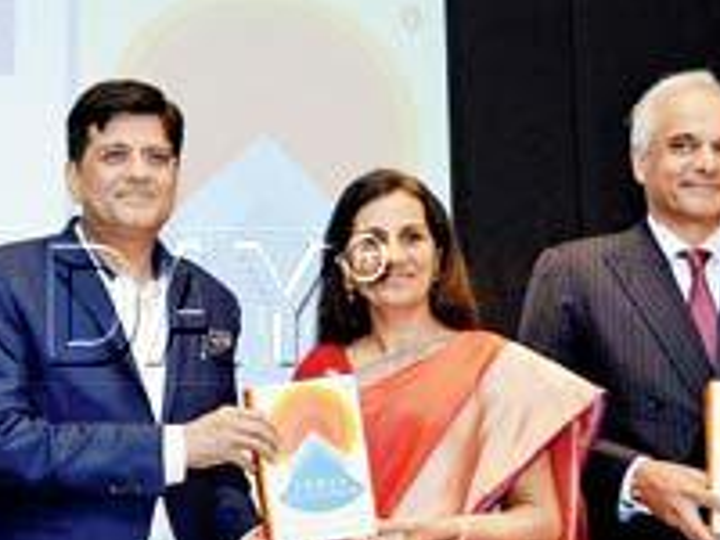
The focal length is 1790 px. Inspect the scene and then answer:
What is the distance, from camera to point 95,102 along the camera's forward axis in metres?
2.65

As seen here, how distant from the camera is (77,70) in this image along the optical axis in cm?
401

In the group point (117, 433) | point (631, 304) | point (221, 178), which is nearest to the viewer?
point (117, 433)

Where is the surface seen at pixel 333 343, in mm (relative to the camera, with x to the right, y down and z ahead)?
(-42, 112, 2754)

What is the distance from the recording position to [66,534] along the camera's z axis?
2.41 m

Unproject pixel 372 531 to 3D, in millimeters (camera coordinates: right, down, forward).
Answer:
(16, 348, 2418)

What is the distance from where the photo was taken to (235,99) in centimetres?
411

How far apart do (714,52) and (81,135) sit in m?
2.34

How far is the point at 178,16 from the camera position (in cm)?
410

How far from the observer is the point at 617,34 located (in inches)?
177

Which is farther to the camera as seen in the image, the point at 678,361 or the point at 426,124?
the point at 426,124

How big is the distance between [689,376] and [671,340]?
0.06 m

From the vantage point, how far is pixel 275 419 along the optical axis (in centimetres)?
244

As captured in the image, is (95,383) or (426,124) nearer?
(95,383)

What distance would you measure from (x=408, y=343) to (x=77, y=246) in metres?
0.51

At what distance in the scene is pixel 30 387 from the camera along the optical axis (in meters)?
2.50

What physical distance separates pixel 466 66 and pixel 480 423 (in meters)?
1.89

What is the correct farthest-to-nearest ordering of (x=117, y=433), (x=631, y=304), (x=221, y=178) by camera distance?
(x=221, y=178)
(x=631, y=304)
(x=117, y=433)

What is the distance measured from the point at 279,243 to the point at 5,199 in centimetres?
62

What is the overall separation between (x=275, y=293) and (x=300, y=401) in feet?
5.30

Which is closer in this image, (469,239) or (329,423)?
(329,423)

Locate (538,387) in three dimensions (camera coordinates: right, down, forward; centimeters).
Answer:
(25, 17, 262)

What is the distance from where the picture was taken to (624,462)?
2729 mm
